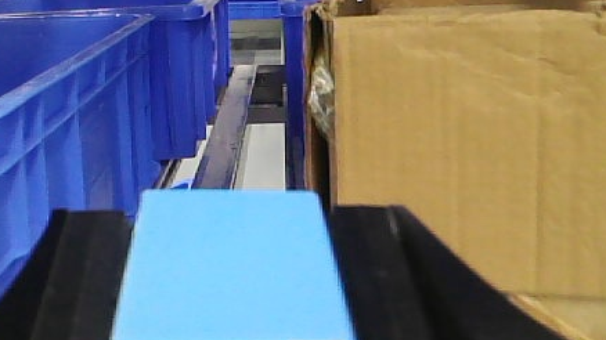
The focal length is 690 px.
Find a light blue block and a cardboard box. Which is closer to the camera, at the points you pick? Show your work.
Light blue block: pixel (233, 332), depth ≈ 8.0 cm
Cardboard box: pixel (494, 118), depth ≈ 37.1 cm
Compare the depths: 8.0 < 37.1
Closer: light blue block
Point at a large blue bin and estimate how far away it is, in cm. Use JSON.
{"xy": [190, 10], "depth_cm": 70.7}
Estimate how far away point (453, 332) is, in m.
0.080
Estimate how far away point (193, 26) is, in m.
0.718
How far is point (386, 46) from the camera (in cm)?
37.2
